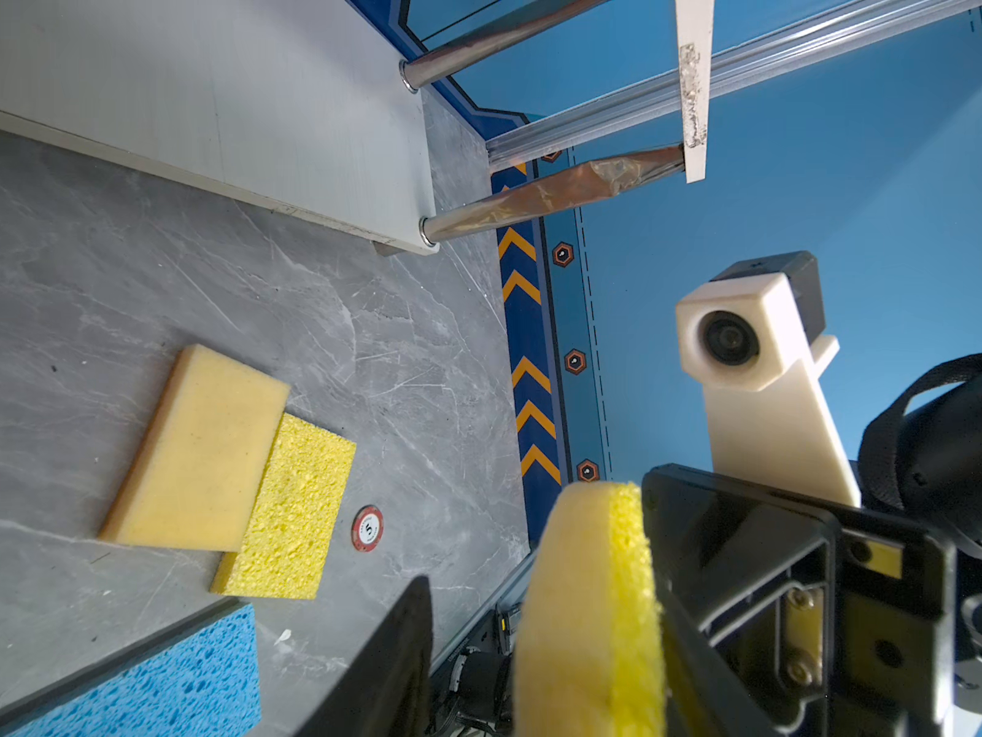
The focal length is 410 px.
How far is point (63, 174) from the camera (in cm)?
23.7
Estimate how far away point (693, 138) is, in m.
0.283
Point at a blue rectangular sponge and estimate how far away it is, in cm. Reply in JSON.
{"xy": [188, 692], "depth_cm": 25.1}
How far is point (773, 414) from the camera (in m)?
0.145
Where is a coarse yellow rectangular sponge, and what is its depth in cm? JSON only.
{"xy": [278, 564], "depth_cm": 31.0}
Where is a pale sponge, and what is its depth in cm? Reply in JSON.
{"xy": [188, 489], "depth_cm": 25.8}
